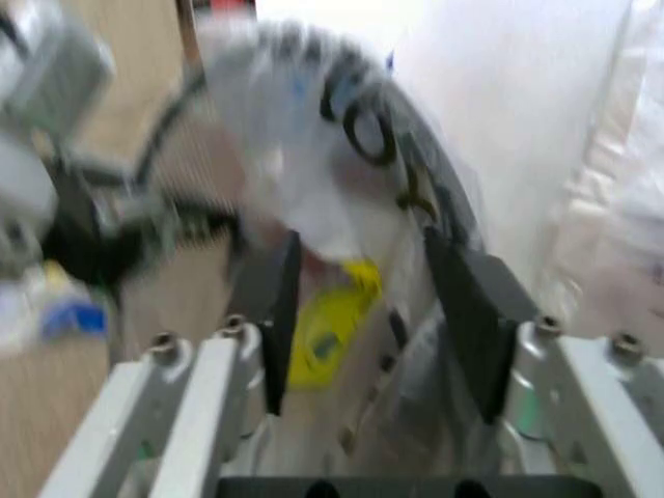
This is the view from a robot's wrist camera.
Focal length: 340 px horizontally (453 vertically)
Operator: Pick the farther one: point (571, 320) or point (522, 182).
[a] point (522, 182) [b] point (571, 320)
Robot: [a] point (522, 182)
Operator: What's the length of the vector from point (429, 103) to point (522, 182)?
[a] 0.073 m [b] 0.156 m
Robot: [b] 0.156 m
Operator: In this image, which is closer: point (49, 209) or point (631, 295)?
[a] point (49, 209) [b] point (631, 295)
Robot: [a] point (49, 209)
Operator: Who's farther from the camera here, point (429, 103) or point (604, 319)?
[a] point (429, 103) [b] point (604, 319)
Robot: [a] point (429, 103)
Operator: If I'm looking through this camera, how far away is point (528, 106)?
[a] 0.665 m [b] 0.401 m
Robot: [b] 0.401 m
